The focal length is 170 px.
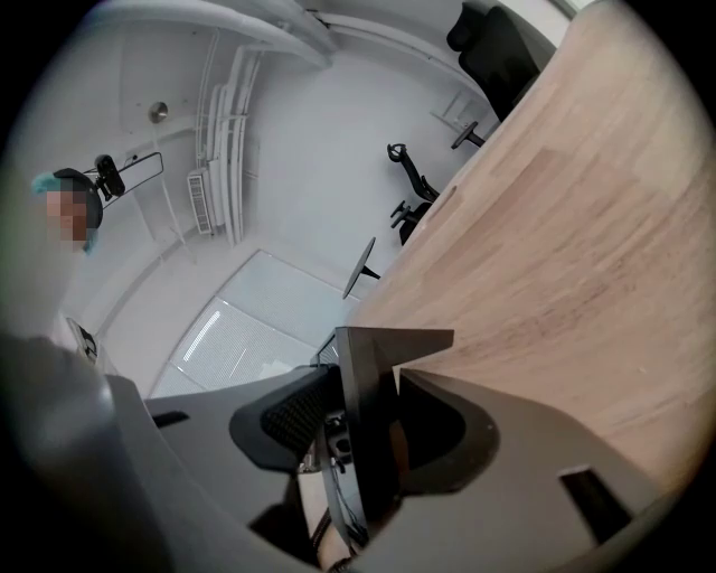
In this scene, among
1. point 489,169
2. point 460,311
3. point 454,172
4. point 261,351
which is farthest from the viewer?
point 261,351

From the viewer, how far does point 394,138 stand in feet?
4.596

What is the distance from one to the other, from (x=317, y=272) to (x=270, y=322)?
46.23 inches

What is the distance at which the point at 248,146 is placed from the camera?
67.07 inches

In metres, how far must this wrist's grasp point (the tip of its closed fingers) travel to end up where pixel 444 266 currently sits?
0.195

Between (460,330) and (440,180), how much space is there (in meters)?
2.033

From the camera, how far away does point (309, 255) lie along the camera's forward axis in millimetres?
2869

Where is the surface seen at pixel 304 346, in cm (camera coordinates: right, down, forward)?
(-77.6, 82.7, 222.7)

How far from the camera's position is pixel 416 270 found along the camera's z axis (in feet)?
1.042

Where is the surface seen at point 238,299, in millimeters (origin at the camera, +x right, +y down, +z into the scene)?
(-1752, 175, 2128)

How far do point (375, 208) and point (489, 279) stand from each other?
2123mm

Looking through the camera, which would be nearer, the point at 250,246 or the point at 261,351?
the point at 261,351

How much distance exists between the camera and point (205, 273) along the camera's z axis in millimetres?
2027

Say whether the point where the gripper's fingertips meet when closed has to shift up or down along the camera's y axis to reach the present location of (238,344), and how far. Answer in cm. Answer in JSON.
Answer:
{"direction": "down", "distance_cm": 68.0}

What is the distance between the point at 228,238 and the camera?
90.07 inches

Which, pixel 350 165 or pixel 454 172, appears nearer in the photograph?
pixel 454 172

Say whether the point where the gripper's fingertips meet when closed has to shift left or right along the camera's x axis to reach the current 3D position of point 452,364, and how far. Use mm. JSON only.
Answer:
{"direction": "right", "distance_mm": 94}

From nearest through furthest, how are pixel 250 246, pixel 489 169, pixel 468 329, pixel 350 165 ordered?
pixel 468 329, pixel 489 169, pixel 350 165, pixel 250 246

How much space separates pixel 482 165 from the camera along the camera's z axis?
0.720ft

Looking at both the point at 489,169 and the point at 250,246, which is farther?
the point at 250,246

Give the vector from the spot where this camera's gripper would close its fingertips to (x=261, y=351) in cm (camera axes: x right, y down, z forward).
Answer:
(-127.6, 78.5, 182.0)

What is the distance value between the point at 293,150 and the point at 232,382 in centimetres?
293.8

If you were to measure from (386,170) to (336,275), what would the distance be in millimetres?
1895

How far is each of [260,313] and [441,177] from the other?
2.861 metres

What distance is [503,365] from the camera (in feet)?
0.305

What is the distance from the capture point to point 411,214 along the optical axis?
1.404 m

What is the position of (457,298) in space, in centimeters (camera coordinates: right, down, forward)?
(11.0, 1.3, 17.7)
